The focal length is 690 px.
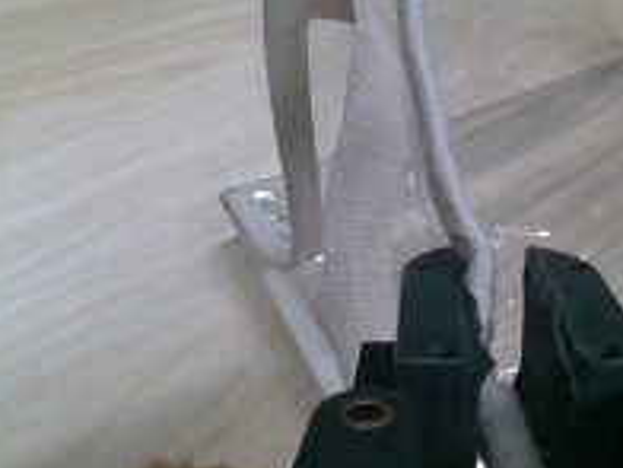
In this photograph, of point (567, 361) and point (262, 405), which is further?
point (262, 405)

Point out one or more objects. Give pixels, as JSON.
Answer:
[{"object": "webbing strap", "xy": [357, 234]}, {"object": "white rim cord", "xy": [462, 234]}]

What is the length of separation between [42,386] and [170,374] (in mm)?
43

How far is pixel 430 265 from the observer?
0.359ft

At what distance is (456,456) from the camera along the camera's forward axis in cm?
7.7

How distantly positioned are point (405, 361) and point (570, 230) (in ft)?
0.848

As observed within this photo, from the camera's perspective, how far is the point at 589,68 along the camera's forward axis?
0.349m

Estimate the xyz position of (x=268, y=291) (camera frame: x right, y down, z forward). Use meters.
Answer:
(-0.016, 0.023, 0.286)

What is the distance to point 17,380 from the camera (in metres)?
0.263

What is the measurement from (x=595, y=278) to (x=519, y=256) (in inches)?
8.51

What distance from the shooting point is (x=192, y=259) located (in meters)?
0.287

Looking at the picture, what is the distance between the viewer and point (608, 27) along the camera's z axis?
0.361 m

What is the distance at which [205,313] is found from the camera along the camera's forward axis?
0.917 ft

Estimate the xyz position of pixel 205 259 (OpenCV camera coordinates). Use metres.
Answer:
(-0.041, 0.011, 0.288)

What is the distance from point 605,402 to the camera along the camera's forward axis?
0.073 meters

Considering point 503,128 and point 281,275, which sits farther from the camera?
point 503,128

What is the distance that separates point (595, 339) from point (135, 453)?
214mm

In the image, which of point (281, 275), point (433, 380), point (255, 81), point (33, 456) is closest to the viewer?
point (433, 380)
